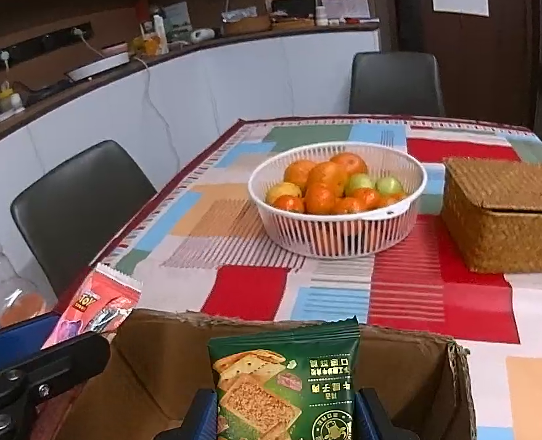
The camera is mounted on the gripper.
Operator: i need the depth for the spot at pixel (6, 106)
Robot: 112.1 cm.
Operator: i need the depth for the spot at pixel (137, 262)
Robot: 54.8 cm.
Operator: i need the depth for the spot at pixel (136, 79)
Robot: 139.3 cm.
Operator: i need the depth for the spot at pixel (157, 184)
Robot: 153.8 cm.
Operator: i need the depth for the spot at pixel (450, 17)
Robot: 181.3 cm.
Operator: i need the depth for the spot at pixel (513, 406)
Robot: 26.0 cm.
